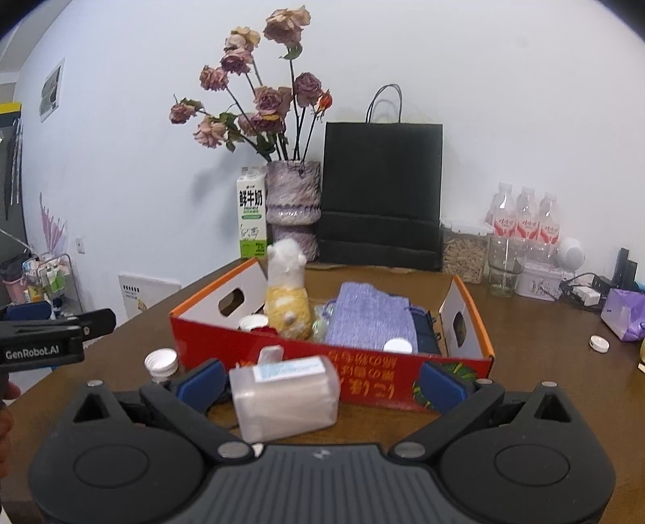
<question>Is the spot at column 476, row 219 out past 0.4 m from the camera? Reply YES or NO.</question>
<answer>YES.</answer>
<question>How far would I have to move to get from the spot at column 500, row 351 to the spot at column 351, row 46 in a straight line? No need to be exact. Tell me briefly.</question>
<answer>Around 0.74 m, point to point.</answer>
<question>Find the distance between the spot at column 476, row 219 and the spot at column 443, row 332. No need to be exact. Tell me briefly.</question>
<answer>They're about 0.38 m apart.</answer>
